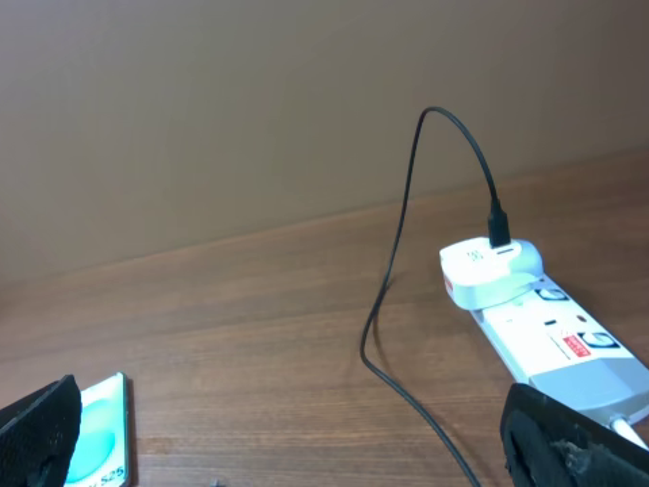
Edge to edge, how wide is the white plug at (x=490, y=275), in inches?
2.7 inches.

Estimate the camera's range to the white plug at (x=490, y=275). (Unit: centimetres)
31.7 centimetres.

